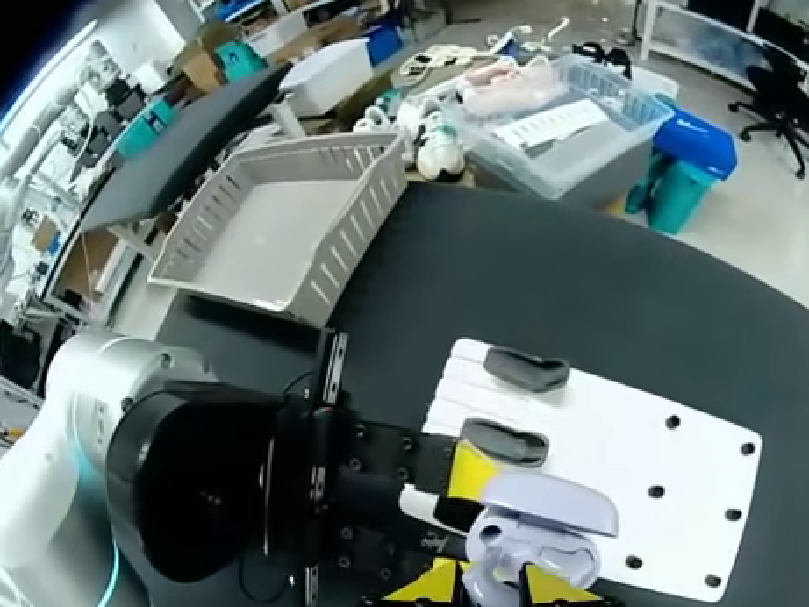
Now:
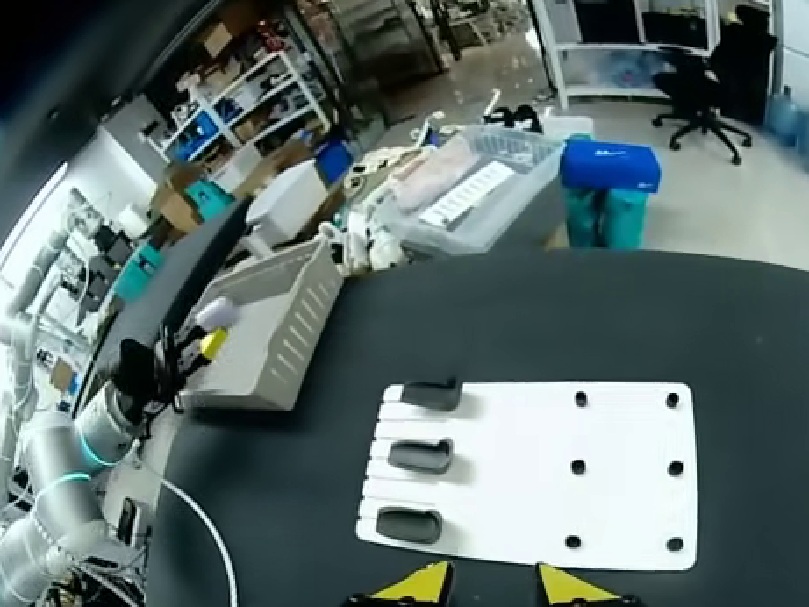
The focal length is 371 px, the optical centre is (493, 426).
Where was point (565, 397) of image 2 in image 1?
[658, 415]
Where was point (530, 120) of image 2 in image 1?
[624, 66]
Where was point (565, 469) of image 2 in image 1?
[644, 491]
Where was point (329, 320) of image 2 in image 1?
[382, 227]
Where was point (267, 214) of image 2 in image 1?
[302, 85]
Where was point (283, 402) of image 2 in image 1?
[315, 319]
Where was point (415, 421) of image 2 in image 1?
[491, 392]
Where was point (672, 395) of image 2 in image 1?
[749, 445]
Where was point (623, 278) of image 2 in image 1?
[729, 299]
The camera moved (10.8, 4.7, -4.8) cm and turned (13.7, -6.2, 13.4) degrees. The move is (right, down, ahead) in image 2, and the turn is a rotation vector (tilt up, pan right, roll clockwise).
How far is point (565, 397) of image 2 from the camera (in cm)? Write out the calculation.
Same point in image 1: (658, 415)
Lens distortion: too large to triangulate
Depth ≈ 32.0 cm
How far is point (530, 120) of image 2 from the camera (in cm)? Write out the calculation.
Same point in image 1: (624, 66)
Lens distortion: too large to triangulate
Depth ≈ 90.4 cm
